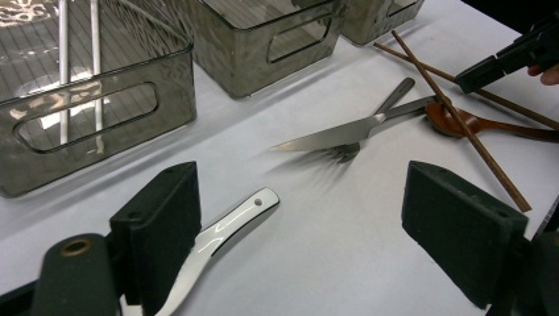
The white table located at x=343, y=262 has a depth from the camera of 20.9 cm.
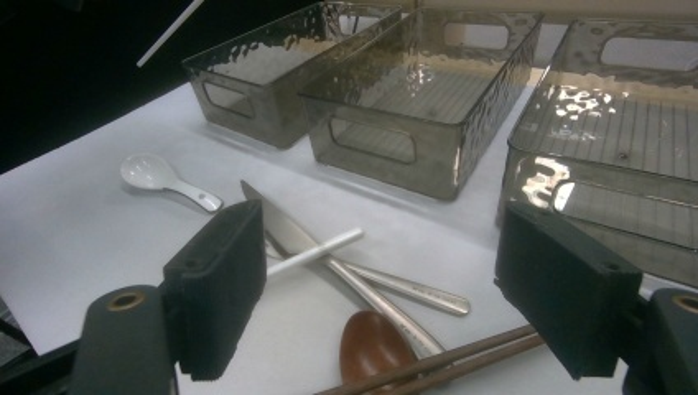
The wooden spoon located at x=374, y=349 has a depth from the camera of 20.0 cm.
